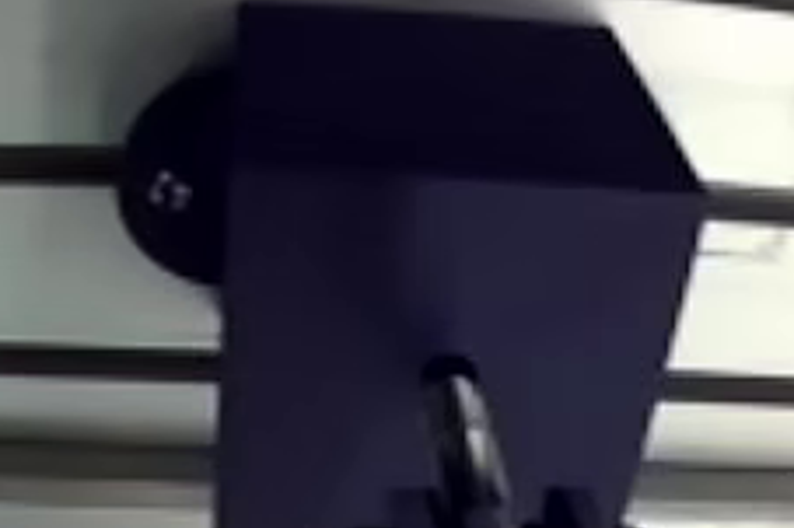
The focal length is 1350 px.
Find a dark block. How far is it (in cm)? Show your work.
Position in the image: (463, 180)
Edge pixels: (229, 267), (679, 294)
Apparent span = √((679 - 229)² + (294 - 267)²) = 451 px
Physical span ≈ 7.2 cm
Depth = focal length × physical span / apparent span = 1350 × 7.2 / 451 = 21.6 cm
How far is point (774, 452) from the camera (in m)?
0.321
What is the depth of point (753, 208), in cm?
28.2
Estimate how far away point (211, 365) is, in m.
0.309
